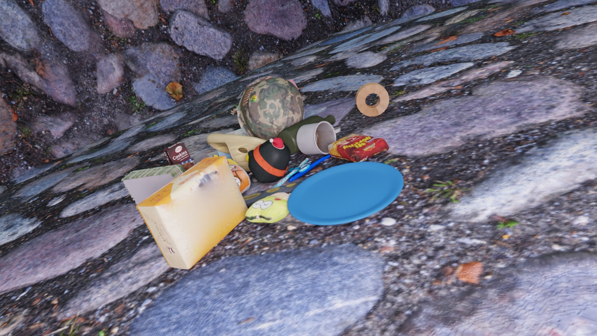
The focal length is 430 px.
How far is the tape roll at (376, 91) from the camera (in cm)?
123.3
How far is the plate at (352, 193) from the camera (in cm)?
82.0
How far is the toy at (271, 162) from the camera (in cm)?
103.0
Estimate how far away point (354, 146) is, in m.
0.997
